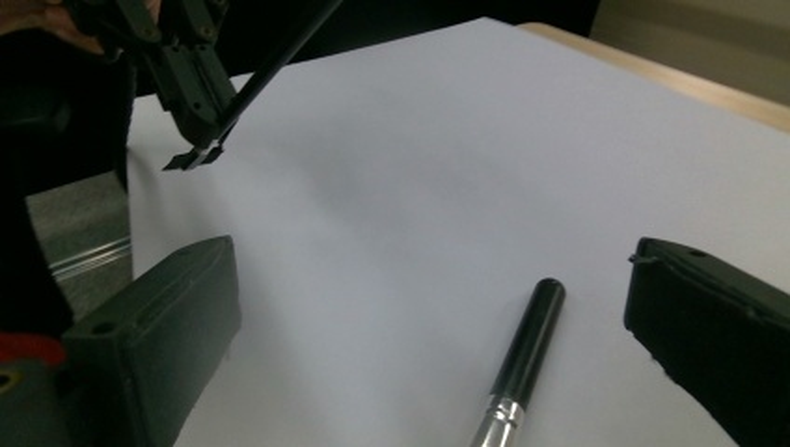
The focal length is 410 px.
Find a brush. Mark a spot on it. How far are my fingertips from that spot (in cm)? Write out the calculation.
Where the fingertips would meet: pixel (426, 246), depth ≈ 11.2 cm
Brush: pixel (526, 360), depth ≈ 18.6 cm
Forward = object depth − fingertip depth = 18.6 − 11.2 = 7.4 cm
Right of the fingertips ≈ 5.2 cm
Down from the fingertips ≈ 5.7 cm
Distance = √(forward² + right² + down²) = √(7.4² + 5.2² + 5.7²) = 10.7 cm
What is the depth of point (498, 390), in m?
0.177
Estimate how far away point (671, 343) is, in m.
0.078
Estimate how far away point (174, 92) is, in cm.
16.7
